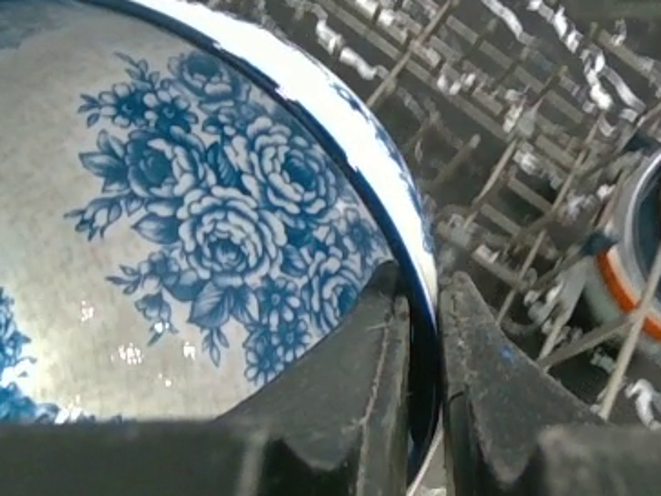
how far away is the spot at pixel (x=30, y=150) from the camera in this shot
17.5 cm or so.

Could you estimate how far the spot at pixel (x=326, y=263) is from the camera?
The spot at pixel (x=326, y=263) sits about 17.3 cm away.

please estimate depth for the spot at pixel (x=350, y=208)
The camera is 16.2 cm from the spot at pixel (x=350, y=208).

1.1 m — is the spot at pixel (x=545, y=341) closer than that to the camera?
Yes

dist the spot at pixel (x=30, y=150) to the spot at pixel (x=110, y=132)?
Somewhere around 1.7 cm.

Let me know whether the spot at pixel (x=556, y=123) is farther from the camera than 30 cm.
Yes

